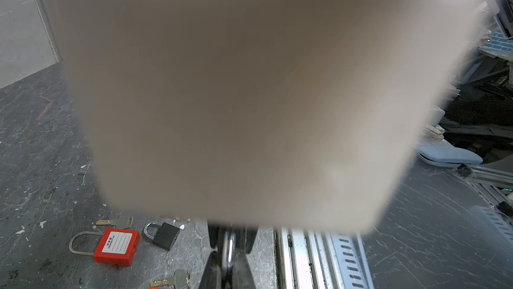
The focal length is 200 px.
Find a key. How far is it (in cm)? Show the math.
Location: (122, 222)
Edge pixels: (97, 220), (132, 220)
Apparent size = 132 - 97 = 35 px
Actual size ≈ 5.2 cm
Depth = focal length × actual size / apparent size = 200 × 5.2 / 35 = 29.7 cm
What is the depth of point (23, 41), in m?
0.578
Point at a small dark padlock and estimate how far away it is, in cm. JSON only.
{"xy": [164, 237], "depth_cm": 30.1}
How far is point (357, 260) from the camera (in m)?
0.327
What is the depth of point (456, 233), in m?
0.392
